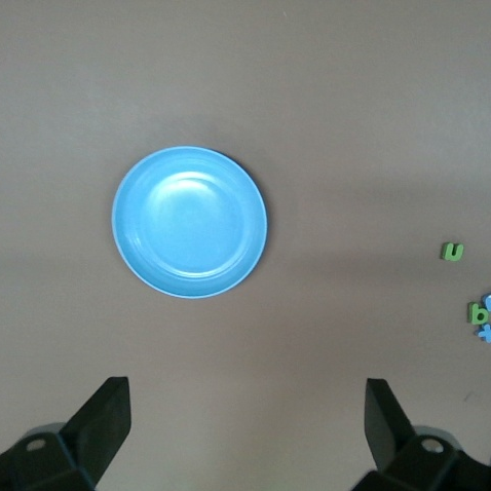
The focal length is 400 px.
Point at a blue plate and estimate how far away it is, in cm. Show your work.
Location: (188, 215)
Edge pixels: (112, 222), (266, 222)
Apparent size = 266 - 112 = 154 px
Actual size ≈ 20.0 cm
Distance from the camera = focal length · actual size / apparent size = 400 · 20.0 / 154 = 51.9 cm
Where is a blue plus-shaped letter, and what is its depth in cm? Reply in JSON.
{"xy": [489, 331], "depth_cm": 57.9}
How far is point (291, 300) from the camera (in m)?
0.57
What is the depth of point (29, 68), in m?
0.49
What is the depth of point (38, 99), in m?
0.50
